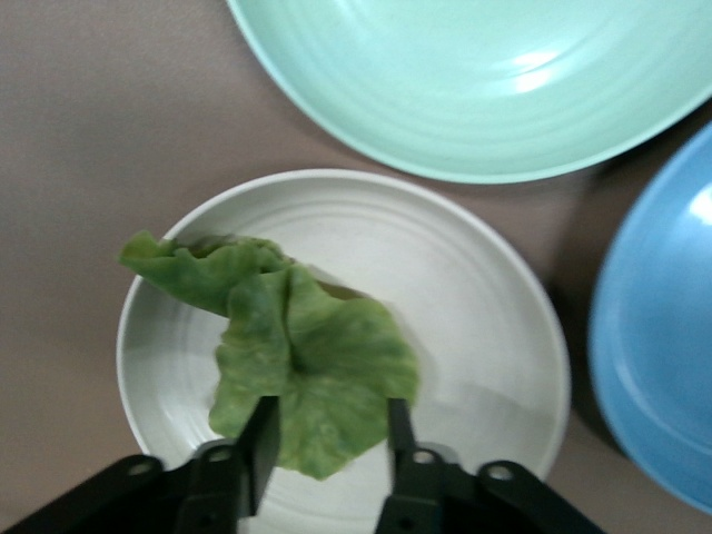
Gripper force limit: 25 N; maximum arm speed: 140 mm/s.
Q1. the depth at the surface at (19, 312)? A rough figure will do. Don't use digits.
A1. Twenty-one centimetres

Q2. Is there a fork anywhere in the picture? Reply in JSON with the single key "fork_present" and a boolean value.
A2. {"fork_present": false}

Q3. Please tell me the depth of the point at pixel (480, 302) as seen from the camera. A rough figure will do. Don't use digits.
A3. Eighteen centimetres

Q4. Distance of the surface at (330, 363) relative to the point at pixel (480, 302)? A rough figure will do. Don't use digits.
A4. Seven centimetres

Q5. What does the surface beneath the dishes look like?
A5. Plain, brownish-grey surface

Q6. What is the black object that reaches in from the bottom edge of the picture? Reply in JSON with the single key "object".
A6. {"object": "robot gripper"}

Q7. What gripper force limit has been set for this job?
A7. The gripper force limit is 25 N.

Q8. Is the lettuce at pixel (300, 344) less than 10 centimetres out from the lens? (yes/no)
A8. No

